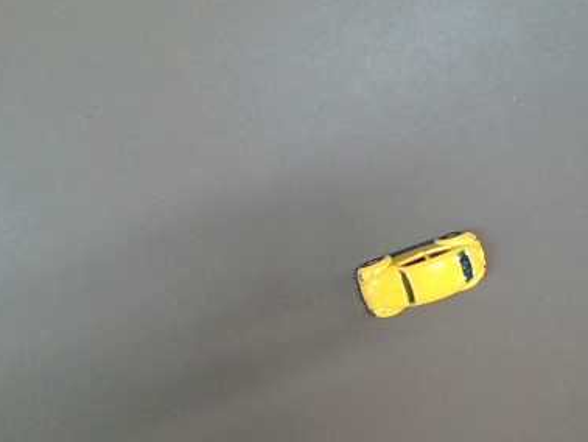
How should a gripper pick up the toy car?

Grip it gently across its sides.

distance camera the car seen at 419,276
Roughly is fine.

19 inches

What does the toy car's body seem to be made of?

Painted metal or hard plastic.

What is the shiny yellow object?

It is a small toy car with a rounded, Beetle-like body.

